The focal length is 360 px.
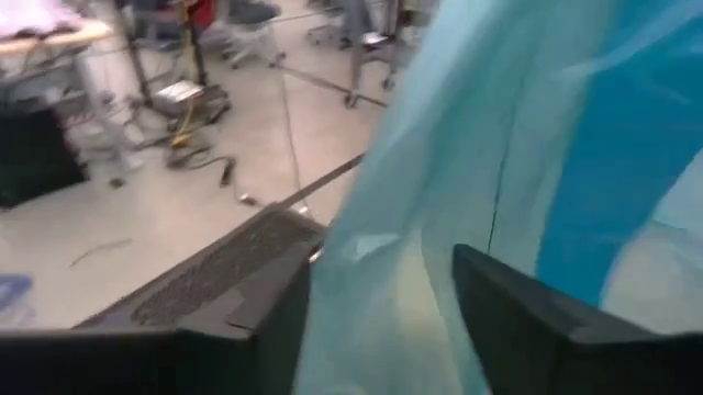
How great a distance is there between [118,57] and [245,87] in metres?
1.04

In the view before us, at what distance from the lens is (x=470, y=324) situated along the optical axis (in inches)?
3.63

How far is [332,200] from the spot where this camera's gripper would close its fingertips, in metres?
2.03

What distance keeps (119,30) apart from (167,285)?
237.4 cm

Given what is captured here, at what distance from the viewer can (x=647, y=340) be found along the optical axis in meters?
0.04

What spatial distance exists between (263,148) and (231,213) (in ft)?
2.34

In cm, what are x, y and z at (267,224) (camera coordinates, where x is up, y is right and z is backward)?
(-7.3, -26.9, -110.5)

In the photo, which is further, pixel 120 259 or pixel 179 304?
pixel 120 259

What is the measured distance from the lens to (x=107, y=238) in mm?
1811

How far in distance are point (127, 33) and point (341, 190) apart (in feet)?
6.20

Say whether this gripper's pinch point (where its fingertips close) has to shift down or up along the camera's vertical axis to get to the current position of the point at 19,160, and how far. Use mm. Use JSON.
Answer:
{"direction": "up", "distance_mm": 233}

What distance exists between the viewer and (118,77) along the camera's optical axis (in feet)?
9.32

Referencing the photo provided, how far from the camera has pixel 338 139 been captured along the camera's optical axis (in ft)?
8.89

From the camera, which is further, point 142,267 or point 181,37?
point 181,37

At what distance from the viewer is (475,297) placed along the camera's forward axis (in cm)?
9.0

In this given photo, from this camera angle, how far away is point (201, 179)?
2.24 meters

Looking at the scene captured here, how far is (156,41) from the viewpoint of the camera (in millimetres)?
2872

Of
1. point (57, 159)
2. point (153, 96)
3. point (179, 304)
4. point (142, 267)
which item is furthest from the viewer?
point (153, 96)

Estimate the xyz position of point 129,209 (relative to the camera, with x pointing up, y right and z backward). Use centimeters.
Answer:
(-4.6, -127.4, -199.7)

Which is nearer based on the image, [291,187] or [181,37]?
[291,187]

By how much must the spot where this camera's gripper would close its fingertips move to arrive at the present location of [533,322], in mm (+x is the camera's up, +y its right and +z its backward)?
(-4, 24, 43)

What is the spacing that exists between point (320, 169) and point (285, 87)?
4.987 ft

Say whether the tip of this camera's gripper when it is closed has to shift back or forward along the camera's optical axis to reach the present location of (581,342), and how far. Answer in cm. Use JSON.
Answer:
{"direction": "back", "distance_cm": 5.4}

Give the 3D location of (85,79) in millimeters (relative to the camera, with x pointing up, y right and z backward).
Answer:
(729, -1616, -2111)

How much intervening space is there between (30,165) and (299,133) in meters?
1.62

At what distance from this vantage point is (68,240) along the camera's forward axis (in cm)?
178.5

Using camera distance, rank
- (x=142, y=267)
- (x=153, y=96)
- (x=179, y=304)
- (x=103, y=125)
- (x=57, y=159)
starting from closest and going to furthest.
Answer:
1. (x=179, y=304)
2. (x=142, y=267)
3. (x=57, y=159)
4. (x=103, y=125)
5. (x=153, y=96)
